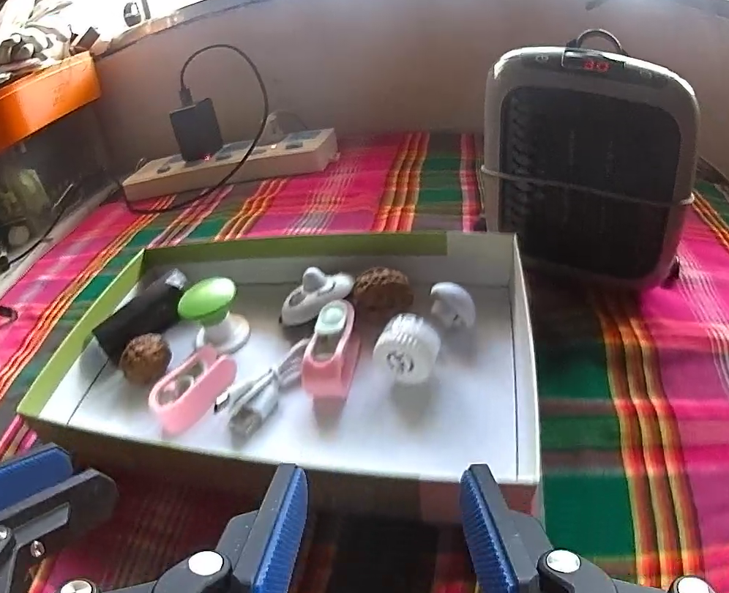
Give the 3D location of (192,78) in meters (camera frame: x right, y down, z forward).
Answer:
(-0.229, -0.299, 0.525)

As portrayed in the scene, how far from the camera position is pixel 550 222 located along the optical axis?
0.229 m

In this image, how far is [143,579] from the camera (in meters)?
0.139

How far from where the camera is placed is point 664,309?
0.223 m

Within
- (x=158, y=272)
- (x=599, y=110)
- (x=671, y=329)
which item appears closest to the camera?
(x=599, y=110)

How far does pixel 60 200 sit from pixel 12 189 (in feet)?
0.256

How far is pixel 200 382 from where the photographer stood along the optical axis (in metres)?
0.199

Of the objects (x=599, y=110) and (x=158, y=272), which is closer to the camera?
(x=599, y=110)

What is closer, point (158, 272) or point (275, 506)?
point (275, 506)

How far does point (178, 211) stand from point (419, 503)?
396 mm

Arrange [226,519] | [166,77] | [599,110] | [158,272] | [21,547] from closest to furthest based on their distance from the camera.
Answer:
[21,547]
[226,519]
[599,110]
[158,272]
[166,77]

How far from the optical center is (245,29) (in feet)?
1.577

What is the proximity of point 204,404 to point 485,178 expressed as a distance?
193mm

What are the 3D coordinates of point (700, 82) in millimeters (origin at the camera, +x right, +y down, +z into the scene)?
(380, -268, 372)

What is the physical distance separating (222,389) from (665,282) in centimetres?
27.2

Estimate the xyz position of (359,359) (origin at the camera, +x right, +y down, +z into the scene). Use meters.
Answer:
(-0.002, 0.031, 0.220)

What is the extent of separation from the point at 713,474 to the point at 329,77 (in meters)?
0.530

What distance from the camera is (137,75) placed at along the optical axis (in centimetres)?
52.9

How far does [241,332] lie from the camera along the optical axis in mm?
247

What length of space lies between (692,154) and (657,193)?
0.030m

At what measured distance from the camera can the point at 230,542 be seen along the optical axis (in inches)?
3.19

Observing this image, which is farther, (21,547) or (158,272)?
(158,272)

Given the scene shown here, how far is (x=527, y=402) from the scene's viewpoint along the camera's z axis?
6.34 inches
